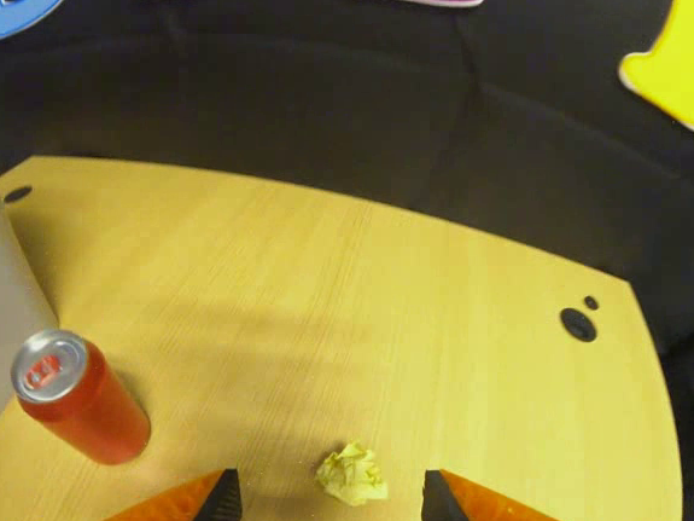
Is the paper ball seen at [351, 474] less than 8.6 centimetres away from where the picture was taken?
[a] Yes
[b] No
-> [b] No
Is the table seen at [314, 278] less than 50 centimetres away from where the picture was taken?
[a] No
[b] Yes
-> [b] Yes
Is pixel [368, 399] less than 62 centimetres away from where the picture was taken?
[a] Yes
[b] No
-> [a] Yes
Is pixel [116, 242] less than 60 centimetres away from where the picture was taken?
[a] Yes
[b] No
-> [a] Yes
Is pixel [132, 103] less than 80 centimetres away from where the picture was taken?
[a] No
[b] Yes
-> [b] Yes
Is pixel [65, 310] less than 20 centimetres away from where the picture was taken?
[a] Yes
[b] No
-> [b] No
